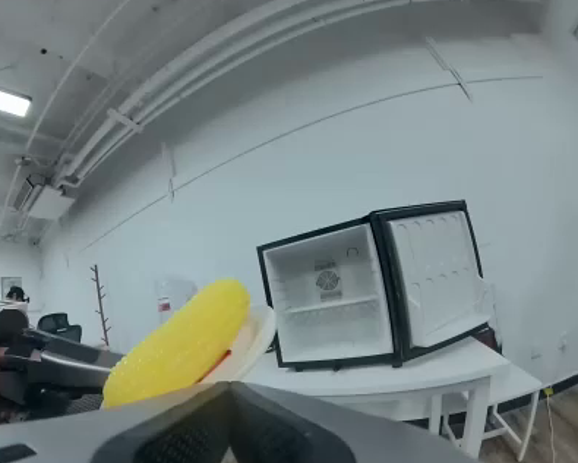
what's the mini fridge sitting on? On a white table
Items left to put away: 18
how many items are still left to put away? There are 18 items left to put away.
If I'm looking through this camera, how far away is the fridge door seen at (x=436, y=268)? Answer in a sentence. Its depth is about 2 feet.
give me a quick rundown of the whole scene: A tilted view of a room with white walls and pipes along the ceiling. An open, empty-looking mini fridge stands on a white table, and a long yellow object is close to the camera in front of a pale plate or bowl. Further back on the left are a dark chair and a thin rack with pegs.
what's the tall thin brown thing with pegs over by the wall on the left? It looks like a coat rack.
Estimate the true distance between the fridge door seen at (x=436, y=268) and the spot at pixel (x=119, y=309). Answer in a sentence. The distance is about 9 feet.
